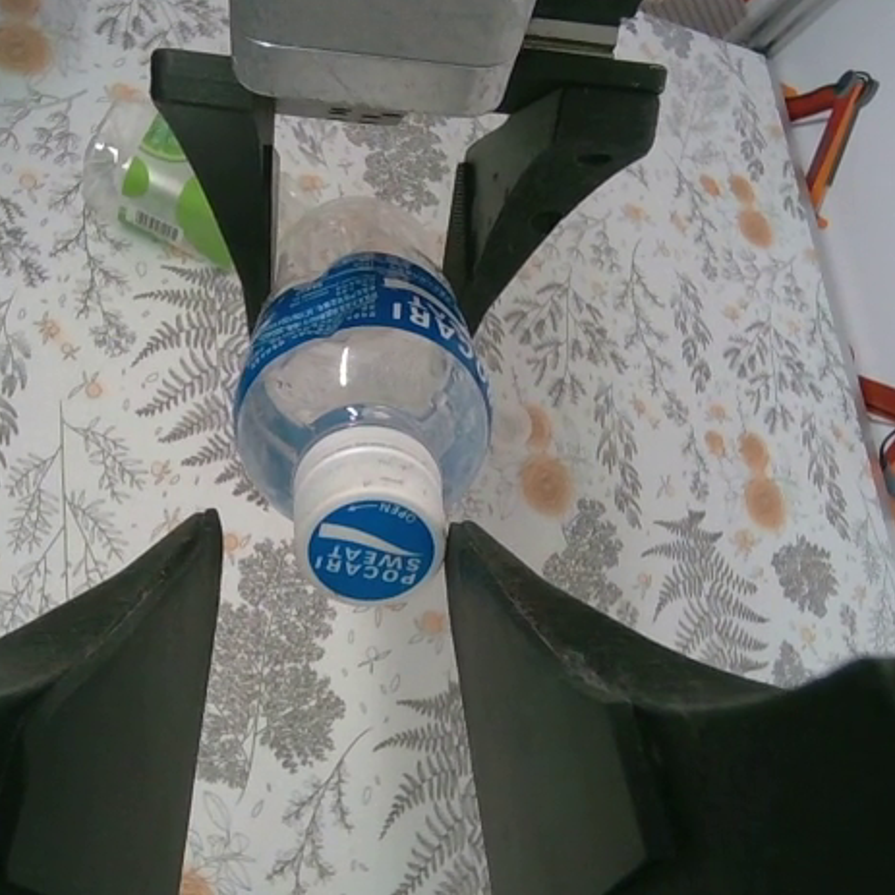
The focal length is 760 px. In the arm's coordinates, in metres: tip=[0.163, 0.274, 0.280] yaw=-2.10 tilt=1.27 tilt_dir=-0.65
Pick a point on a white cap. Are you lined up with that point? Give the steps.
White cap: at (370, 511)
Going straight down, the gripper lands at: (333, 537)
Error right in the image ≈ 0.003 m
Error up in the image ≈ 0.003 m
Image right, in the arm's axes = (cos(yaw), sin(yaw)) = (cos(-2.10), sin(-2.10)) = (-0.505, -0.863)
Image up, in the arm's axes = (-sin(yaw), cos(yaw)) = (0.863, -0.505)
Move = error right · image right + error up · image up = 0.003 · (-0.505, -0.863) + 0.003 · (0.863, -0.505) = (0.001, -0.004) m
Target = tip + move = (0.163, 0.274) + (0.001, -0.004) = (0.164, 0.270) m
Distance to move = √(0.001² + (-0.004)²) = 0.004 m
Lined up (within 0.02 m)? 0.004 < 0.02, so yes
